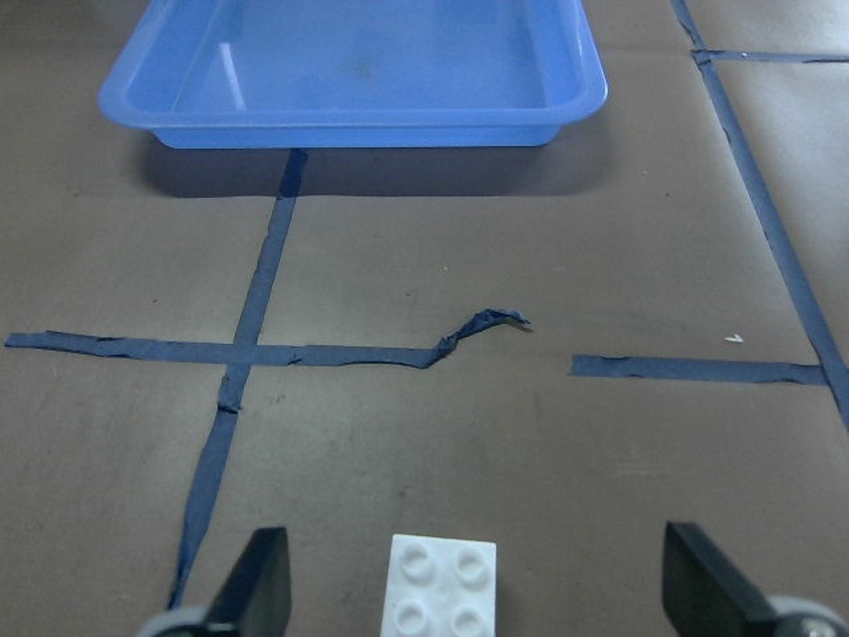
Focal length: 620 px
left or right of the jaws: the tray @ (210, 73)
left
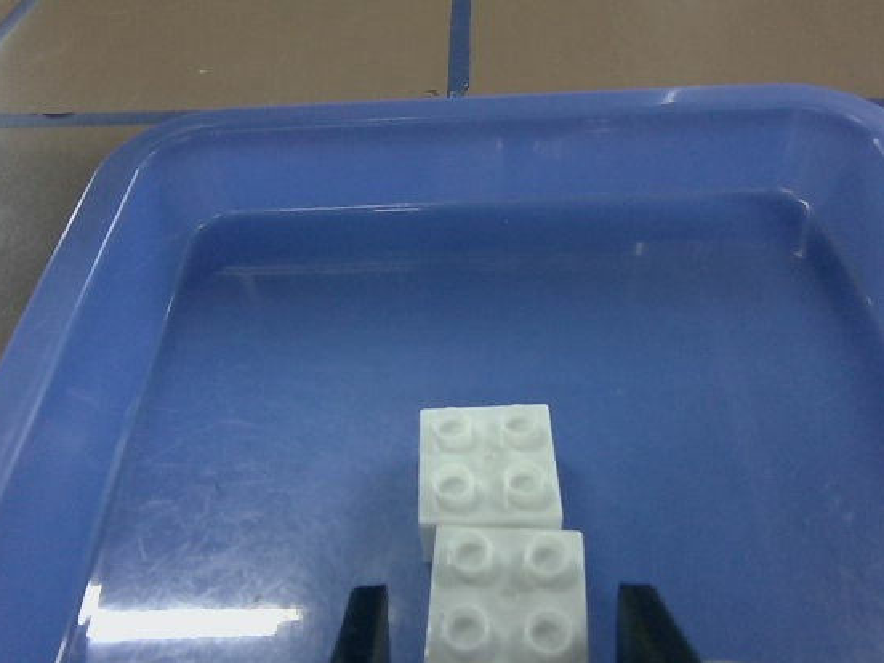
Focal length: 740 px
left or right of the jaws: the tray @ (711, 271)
right
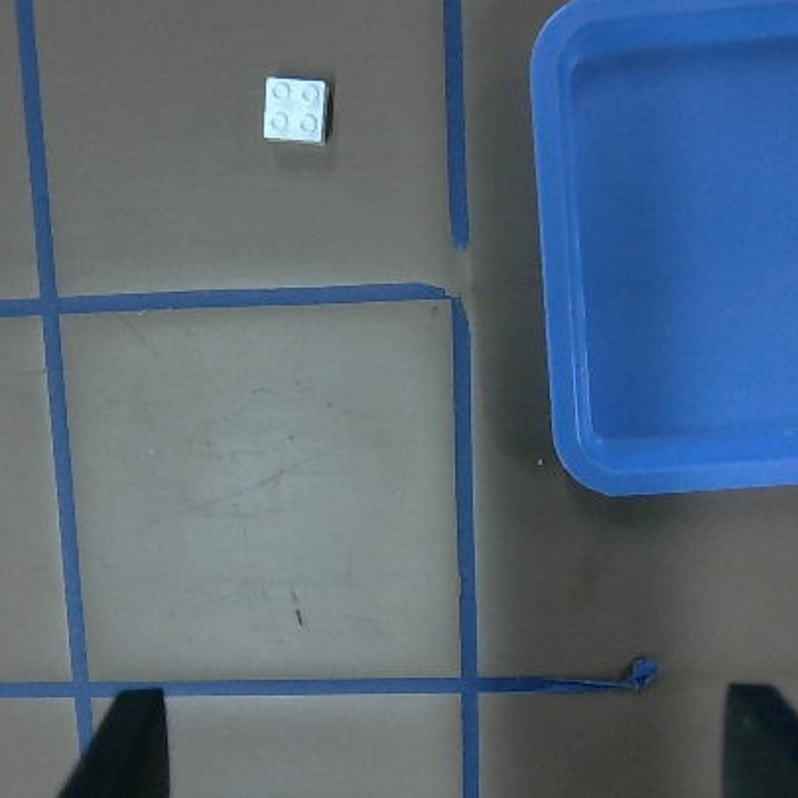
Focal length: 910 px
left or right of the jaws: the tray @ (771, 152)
right
